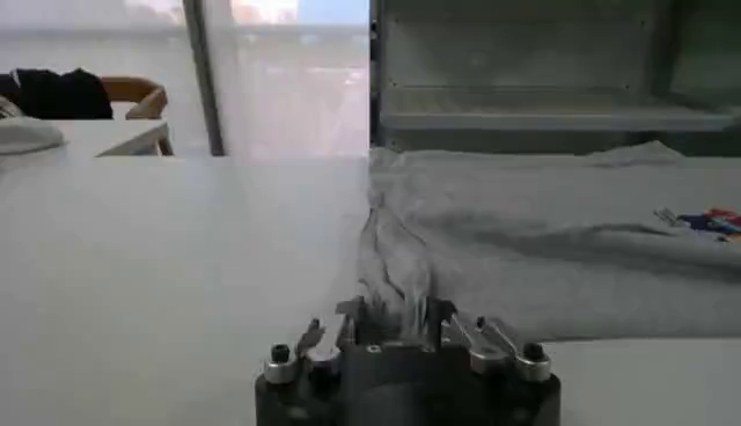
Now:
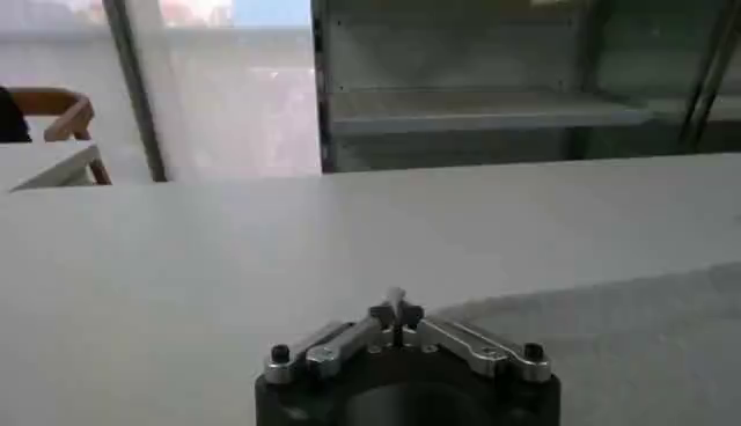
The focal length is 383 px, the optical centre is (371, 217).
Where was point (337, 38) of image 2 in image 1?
[394, 36]
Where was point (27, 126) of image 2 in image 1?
[111, 110]
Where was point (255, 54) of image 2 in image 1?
[315, 51]
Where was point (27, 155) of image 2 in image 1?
[110, 128]
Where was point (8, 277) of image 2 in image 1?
[88, 223]
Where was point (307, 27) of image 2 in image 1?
[364, 27]
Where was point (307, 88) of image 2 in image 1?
[362, 85]
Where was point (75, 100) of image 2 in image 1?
[152, 89]
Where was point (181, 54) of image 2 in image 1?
[247, 50]
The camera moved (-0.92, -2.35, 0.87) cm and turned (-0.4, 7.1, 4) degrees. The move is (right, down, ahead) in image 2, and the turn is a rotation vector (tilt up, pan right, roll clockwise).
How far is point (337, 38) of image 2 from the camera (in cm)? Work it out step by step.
In image 1: (394, 36)
Lens distortion: small
Corrected for the turn = (394, 36) rotated by (0.4, -7.1, -4) degrees = (334, 33)
Parallax in y = 33 − 38 = -5 px, too small to triangulate
Depth ≈ 123.6 cm
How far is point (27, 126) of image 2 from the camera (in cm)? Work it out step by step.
In image 1: (111, 110)
Lens distortion: small
Corrected for the turn = (111, 110) rotated by (0.4, -7.1, -4) degrees = (26, 118)
Parallax in y = 118 − 126 = -8 px, too small to triangulate
Depth ≈ 133.0 cm
